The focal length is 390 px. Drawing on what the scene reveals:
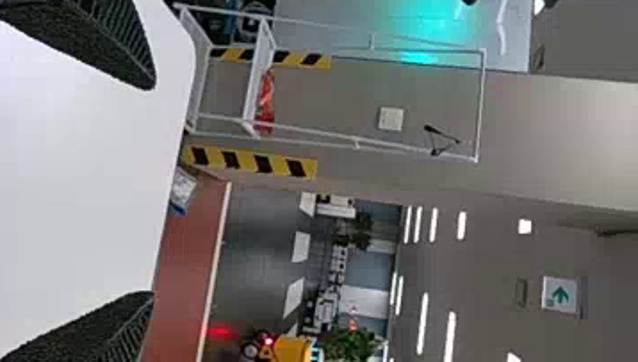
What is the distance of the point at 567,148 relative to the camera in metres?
1.976

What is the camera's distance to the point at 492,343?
13.918 ft

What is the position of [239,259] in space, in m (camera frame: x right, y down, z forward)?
(-0.780, 0.771, 3.756)

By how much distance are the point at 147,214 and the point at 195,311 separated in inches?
104.71

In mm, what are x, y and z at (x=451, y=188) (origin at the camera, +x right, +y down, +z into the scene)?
(686, 38, 2012)

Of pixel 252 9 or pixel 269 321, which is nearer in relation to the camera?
pixel 252 9

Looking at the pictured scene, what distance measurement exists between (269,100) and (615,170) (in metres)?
1.763

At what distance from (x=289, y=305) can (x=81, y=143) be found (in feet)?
22.636

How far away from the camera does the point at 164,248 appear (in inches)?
89.97

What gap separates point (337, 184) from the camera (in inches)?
89.20

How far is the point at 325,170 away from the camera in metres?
2.100

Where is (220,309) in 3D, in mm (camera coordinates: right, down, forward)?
(-876, 1136, 3365)

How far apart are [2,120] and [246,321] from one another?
434.4cm

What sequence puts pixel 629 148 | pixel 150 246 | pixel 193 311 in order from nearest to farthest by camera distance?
1. pixel 150 246
2. pixel 629 148
3. pixel 193 311

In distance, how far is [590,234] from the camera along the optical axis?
9.017ft

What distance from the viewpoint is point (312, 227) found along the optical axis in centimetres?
864.7

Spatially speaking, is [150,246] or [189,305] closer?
[150,246]

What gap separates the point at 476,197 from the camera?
2.107m

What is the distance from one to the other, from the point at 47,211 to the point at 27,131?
0.238 feet

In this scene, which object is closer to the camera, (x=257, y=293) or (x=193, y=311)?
(x=193, y=311)

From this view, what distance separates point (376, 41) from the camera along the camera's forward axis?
7.133 feet

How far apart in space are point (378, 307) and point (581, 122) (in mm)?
13359

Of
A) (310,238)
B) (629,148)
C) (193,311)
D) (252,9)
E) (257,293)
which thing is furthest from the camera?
(310,238)
